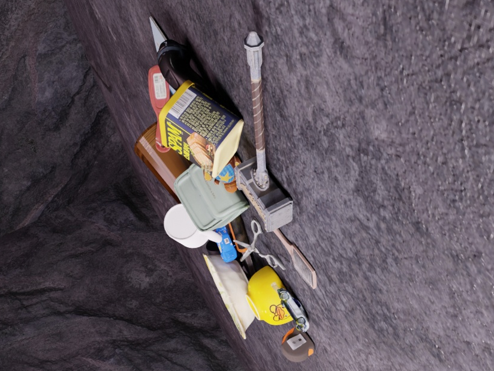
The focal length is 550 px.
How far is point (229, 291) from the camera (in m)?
1.159
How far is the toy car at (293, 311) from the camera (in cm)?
99.4
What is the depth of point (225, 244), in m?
1.107
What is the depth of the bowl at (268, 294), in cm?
108.9
